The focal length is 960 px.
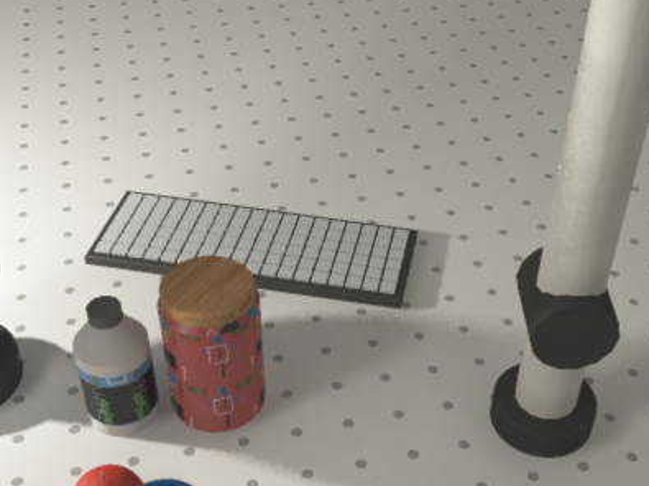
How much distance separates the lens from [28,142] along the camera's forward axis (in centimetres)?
129.1

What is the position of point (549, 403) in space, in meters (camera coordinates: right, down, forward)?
(0.205, 0.146, 0.855)

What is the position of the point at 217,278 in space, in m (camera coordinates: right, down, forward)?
(-0.093, 0.031, 0.847)

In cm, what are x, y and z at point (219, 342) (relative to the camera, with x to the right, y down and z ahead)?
(-9.0, 8.5, 82.5)

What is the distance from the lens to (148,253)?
1.085 meters

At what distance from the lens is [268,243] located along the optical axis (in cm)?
109.9

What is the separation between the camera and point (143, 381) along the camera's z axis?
876 millimetres

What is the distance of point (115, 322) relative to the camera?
84.1 cm

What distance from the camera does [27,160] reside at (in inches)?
49.55

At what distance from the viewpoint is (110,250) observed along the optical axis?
109.4 centimetres

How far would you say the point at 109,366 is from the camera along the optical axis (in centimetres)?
84.3

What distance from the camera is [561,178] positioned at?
72.9cm
